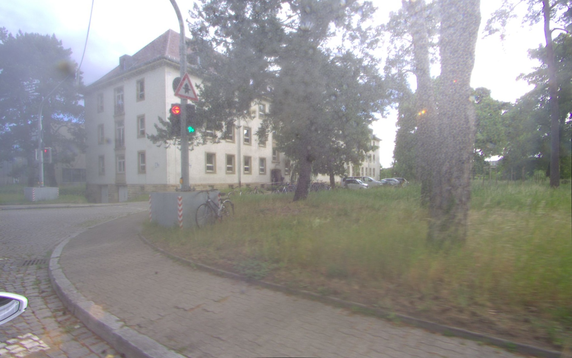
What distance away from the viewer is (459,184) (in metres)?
4.19

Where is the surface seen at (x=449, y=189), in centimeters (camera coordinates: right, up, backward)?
(236, -7, -423)

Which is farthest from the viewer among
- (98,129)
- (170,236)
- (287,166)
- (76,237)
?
(287,166)

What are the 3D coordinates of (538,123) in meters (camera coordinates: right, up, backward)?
(36.34, 8.43, -42.12)

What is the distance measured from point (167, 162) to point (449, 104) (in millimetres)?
26547

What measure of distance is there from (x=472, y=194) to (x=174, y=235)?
19.4 feet

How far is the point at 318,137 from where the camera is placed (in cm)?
1229

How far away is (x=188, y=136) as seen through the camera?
844 cm

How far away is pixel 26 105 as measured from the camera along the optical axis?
97.6 ft

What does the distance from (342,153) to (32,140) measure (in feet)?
98.8

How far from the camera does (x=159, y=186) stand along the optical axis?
27908 millimetres

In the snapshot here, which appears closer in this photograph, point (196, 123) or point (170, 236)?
point (170, 236)

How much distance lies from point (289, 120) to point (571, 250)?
6091 millimetres

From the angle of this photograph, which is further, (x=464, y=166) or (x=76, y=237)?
(x=76, y=237)

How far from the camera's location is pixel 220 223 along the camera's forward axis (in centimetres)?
768

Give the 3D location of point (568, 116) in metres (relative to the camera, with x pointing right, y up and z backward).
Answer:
(37.80, 8.72, -39.18)

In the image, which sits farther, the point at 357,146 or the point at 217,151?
the point at 217,151

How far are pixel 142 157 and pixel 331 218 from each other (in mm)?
27353

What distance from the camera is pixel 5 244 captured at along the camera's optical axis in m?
7.00

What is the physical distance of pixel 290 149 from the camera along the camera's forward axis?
2924 cm

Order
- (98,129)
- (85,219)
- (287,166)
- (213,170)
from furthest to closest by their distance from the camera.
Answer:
(287,166) > (98,129) > (213,170) > (85,219)

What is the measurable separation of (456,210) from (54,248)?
8360mm

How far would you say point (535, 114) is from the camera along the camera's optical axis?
146 ft
